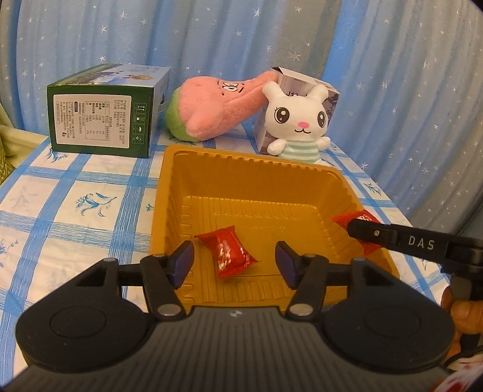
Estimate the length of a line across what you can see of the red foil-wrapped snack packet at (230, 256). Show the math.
True span ≈ 5.5 cm
Edge pixels: (215, 230), (240, 274)
Apparent span = √((240 − 215)² + (274 − 230)²) = 51 px
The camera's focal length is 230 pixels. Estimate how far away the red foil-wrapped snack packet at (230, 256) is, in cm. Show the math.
Depth = focal length × true span ÷ apparent span = 230 × 5.5 ÷ 51 = 24.8 cm
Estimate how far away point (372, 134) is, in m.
0.665
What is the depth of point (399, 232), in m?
0.122
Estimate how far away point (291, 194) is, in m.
0.344
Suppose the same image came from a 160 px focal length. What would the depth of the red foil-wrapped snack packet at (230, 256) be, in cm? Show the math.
Depth = focal length × true span ÷ apparent span = 160 × 5.5 ÷ 51 = 17.3 cm
